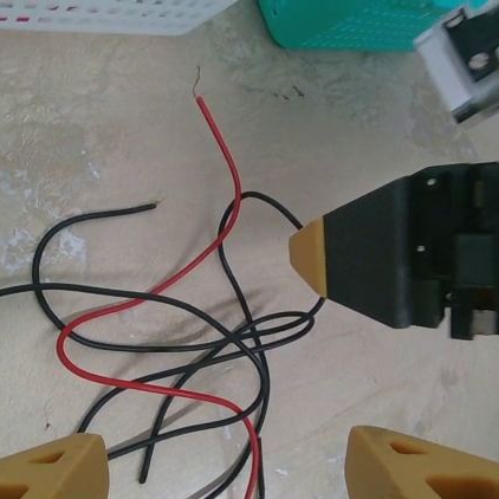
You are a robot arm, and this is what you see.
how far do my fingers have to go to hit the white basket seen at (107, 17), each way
6.1 centimetres to the left, 9.1 centimetres up, 20.7 centimetres forward.
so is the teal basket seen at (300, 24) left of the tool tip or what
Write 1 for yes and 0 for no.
0
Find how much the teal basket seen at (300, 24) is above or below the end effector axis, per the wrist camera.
9.3 centimetres up.
